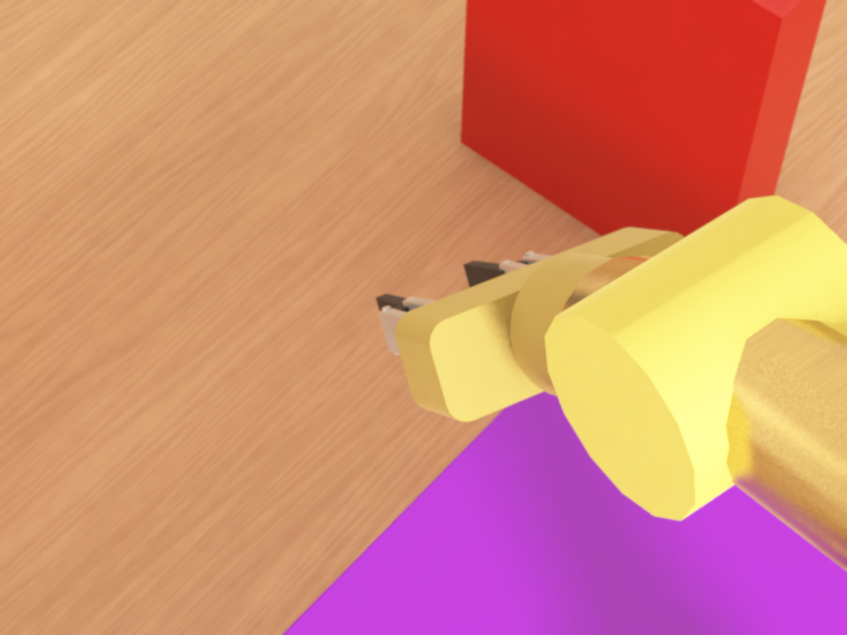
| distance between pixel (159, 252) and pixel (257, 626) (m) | 0.53 |
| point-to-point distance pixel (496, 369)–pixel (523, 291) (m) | 0.04 |
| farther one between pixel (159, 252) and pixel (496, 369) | pixel (159, 252) |
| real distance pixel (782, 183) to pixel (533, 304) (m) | 1.60 |
